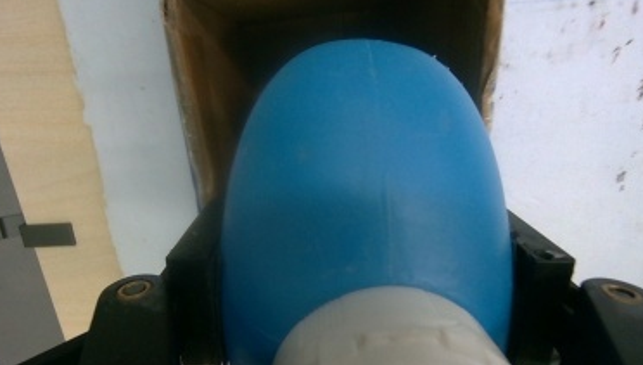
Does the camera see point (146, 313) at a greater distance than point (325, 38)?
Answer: no
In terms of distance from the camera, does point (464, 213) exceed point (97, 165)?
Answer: no
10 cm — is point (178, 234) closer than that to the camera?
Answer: no
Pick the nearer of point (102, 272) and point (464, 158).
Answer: That would be point (464, 158).
